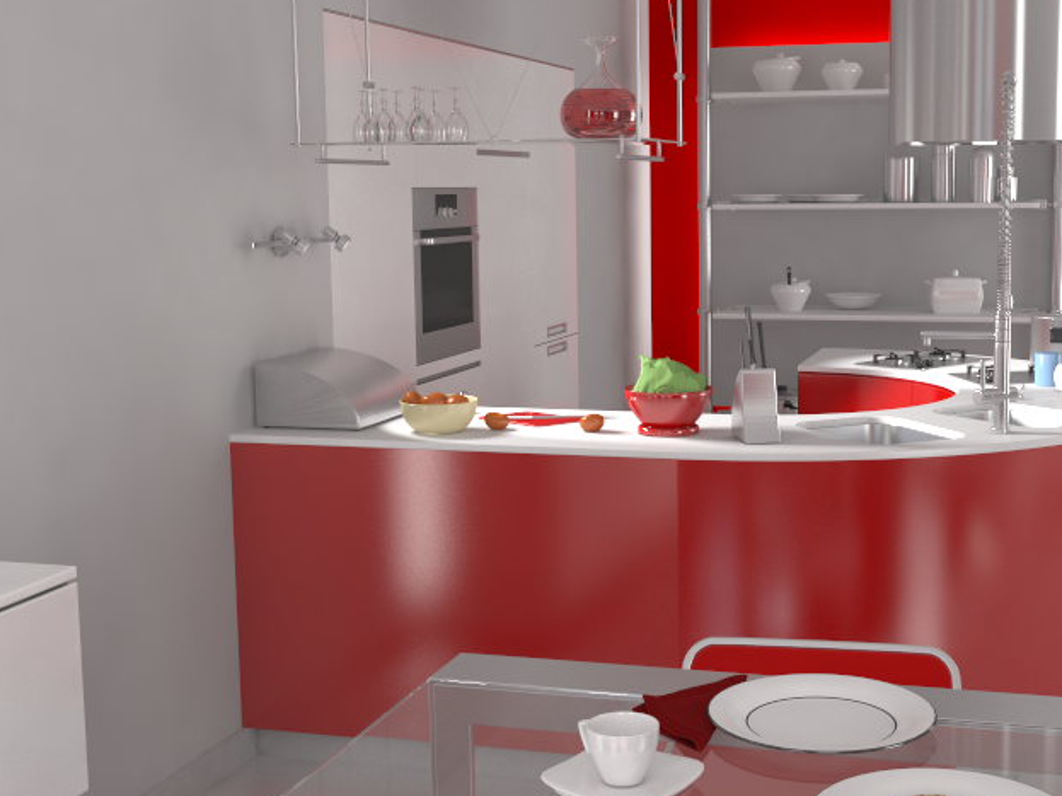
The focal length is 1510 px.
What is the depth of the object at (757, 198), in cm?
713.4
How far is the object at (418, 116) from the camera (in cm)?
387.5
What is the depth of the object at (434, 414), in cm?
395.8
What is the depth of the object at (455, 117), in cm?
393.7
